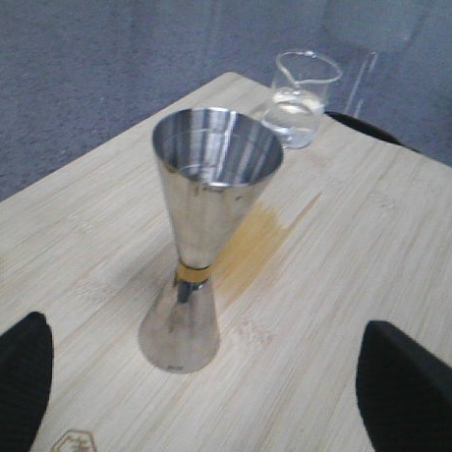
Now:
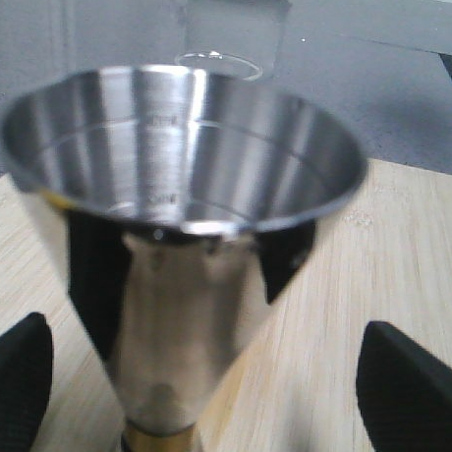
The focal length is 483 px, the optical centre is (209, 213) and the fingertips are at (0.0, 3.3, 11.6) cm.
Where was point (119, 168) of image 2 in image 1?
[193, 149]
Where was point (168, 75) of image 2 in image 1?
[219, 112]
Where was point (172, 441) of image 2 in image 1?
[195, 272]
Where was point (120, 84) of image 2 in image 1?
[199, 114]
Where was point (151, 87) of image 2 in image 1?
[211, 117]
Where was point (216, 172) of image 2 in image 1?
[233, 156]
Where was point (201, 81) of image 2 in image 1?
[233, 116]
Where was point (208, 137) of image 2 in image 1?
[232, 140]
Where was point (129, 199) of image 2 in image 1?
[195, 163]
